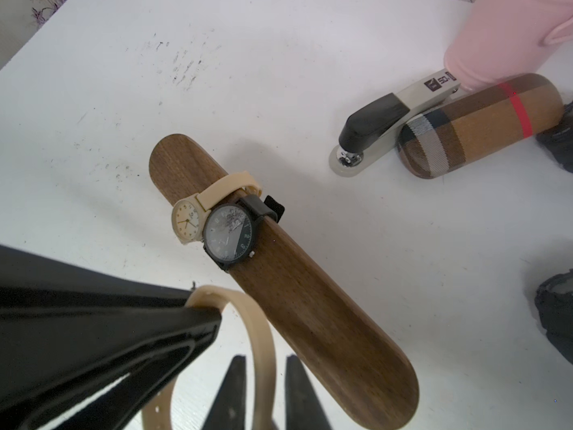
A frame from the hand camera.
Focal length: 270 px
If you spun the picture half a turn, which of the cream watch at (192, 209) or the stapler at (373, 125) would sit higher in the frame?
The cream watch
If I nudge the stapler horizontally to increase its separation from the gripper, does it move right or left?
Right
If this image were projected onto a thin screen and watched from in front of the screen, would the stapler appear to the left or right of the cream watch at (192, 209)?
Right
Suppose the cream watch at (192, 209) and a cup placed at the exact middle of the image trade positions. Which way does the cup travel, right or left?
Left
